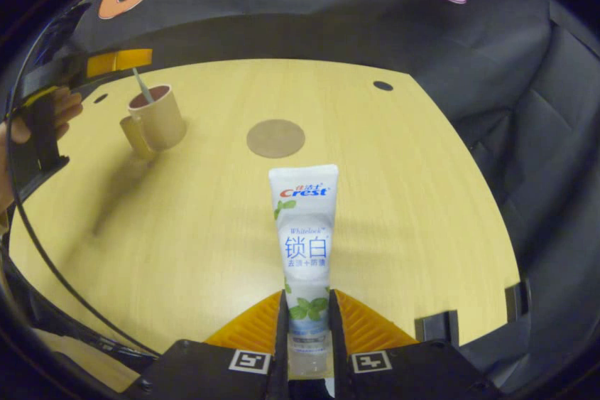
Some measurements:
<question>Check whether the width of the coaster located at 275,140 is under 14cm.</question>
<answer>Yes.</answer>
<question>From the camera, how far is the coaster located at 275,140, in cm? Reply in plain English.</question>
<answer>From where the picture was taken, the coaster located at 275,140 is about 30.6cm away.</answer>
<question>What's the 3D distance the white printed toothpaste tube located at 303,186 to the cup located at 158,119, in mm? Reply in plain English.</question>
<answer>The vector from the white printed toothpaste tube located at 303,186 to the cup located at 158,119 has a length of 265mm.</answer>
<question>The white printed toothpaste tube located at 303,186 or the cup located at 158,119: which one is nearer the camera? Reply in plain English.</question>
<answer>Between the white printed toothpaste tube located at 303,186 and the cup located at 158,119, the lens is nearest to the white printed toothpaste tube.</answer>
